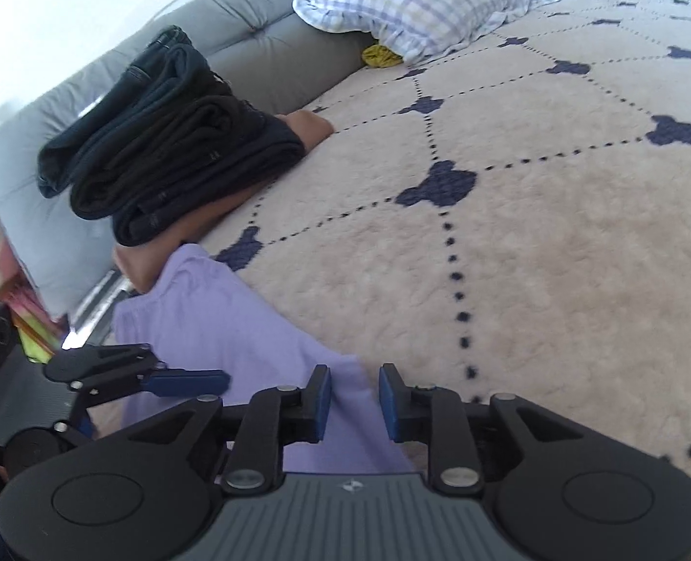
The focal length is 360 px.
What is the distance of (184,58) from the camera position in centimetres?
35.7

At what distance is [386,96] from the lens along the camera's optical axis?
20.87 inches

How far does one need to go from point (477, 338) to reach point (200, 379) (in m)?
0.166

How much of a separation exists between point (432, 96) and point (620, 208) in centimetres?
34.5

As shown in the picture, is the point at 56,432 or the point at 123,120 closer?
the point at 56,432

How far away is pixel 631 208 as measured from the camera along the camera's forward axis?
0.161 m

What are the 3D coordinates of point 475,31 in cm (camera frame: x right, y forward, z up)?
(27.0, 59.7, 52.7)

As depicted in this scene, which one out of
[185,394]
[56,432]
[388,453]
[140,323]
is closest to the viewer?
[388,453]

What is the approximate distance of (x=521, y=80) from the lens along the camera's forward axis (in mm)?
357

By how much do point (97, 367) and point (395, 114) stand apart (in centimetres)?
43.7

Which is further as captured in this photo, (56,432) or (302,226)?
(302,226)

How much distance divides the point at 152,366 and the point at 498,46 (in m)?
0.695

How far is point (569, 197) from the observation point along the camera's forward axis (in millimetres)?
191

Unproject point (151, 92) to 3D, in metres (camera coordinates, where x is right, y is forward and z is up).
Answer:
(-0.245, 0.366, 0.237)

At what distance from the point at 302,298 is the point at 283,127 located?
11.62 inches

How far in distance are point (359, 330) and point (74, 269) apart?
0.659m

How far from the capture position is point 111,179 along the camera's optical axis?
0.363 m

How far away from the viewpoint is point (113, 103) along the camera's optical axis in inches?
13.34

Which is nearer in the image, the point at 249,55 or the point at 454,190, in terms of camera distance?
the point at 454,190

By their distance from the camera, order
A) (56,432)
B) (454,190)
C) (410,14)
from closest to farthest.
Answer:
1. (56,432)
2. (454,190)
3. (410,14)

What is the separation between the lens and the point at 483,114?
1.076 feet

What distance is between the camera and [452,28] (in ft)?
1.862

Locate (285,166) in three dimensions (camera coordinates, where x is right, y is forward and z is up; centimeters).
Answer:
(-7.7, 44.6, 14.7)
